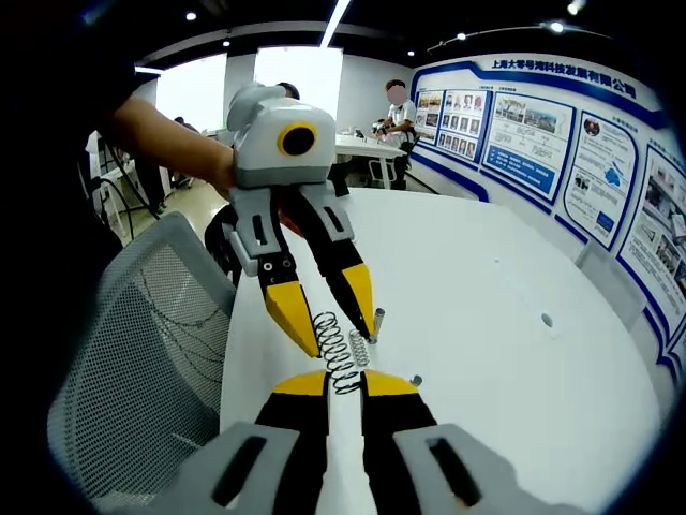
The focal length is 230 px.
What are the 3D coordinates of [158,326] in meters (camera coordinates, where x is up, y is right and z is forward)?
(-0.074, -0.228, 0.195)

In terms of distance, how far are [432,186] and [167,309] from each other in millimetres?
3943

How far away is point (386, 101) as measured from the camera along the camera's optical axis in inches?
142.79

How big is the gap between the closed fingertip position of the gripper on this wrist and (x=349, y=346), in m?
0.16

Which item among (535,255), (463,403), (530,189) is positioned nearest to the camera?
(463,403)

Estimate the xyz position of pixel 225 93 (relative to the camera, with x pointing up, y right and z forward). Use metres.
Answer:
(3.359, -2.373, 2.987)

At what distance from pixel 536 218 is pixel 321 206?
2.46m

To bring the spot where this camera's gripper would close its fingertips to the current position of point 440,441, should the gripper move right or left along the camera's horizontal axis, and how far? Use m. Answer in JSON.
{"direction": "right", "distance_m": 0.022}

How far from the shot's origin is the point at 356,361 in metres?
0.26

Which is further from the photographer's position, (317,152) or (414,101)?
(414,101)

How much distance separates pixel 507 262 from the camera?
50.6cm

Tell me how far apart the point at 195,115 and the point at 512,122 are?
17.489 ft

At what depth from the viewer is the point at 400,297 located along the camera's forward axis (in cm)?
36.5

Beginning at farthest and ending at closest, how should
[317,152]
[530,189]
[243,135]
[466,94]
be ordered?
[466,94] → [530,189] → [317,152] → [243,135]

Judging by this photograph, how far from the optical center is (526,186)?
1.69 metres

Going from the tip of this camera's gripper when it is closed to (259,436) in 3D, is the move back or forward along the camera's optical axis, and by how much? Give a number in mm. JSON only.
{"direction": "back", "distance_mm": 78}

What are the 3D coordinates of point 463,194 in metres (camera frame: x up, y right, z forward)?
(0.992, 1.637, 2.764)

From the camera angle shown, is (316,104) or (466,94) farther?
(316,104)

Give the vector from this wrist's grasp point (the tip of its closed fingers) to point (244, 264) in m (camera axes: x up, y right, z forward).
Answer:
(0.062, -0.070, 0.012)

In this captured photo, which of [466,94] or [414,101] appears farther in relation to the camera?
[414,101]

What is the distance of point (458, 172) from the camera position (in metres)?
2.80

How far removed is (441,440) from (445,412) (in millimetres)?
224

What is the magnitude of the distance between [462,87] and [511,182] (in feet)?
5.60

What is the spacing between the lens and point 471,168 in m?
2.52

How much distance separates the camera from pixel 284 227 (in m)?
0.52

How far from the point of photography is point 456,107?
97.61 inches

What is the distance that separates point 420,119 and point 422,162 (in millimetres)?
891
